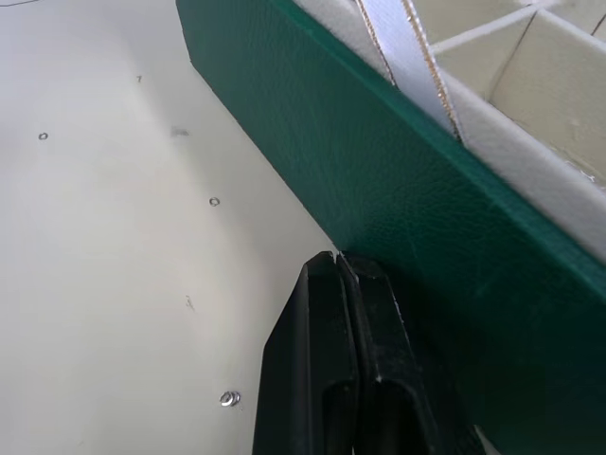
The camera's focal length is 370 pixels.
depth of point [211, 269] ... 0.106 meters.
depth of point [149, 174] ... 0.124 meters.
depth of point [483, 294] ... 0.059 meters.
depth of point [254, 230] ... 0.113 meters.
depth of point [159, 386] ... 0.089 meters.
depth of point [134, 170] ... 0.125 meters.
